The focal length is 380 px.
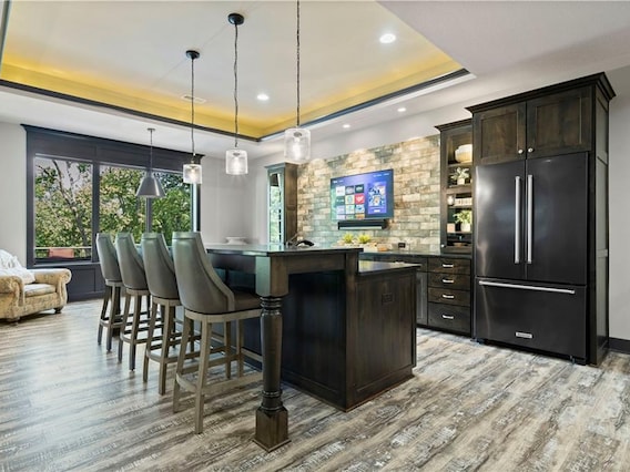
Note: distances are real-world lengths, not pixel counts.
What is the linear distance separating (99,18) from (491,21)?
11.1 feet

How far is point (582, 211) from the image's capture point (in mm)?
3343

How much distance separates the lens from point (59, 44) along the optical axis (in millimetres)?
3964

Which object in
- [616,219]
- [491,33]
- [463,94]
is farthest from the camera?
[463,94]

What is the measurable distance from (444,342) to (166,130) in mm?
5085

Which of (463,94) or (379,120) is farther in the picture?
(379,120)

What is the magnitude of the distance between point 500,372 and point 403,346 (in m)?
0.94

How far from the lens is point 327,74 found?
4.78m

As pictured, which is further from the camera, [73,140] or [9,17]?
[73,140]

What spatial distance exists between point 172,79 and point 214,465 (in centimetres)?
457

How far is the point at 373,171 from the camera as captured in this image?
19.1ft

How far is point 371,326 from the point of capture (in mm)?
2604

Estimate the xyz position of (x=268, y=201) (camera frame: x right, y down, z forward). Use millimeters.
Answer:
(-935, -707, 7689)

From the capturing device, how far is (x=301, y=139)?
3.17 meters

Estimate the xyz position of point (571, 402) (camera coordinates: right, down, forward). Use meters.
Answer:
(1.73, 1.13, 2.58)

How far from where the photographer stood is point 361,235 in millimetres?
5864

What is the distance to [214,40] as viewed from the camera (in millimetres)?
3849

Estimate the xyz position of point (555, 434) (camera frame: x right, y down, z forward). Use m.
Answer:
(1.36, 1.13, 2.16)

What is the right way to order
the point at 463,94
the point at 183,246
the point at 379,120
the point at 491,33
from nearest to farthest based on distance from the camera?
the point at 183,246
the point at 491,33
the point at 463,94
the point at 379,120

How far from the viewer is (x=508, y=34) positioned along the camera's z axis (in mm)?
3162

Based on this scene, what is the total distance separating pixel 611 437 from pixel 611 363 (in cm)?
155

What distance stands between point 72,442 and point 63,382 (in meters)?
1.00
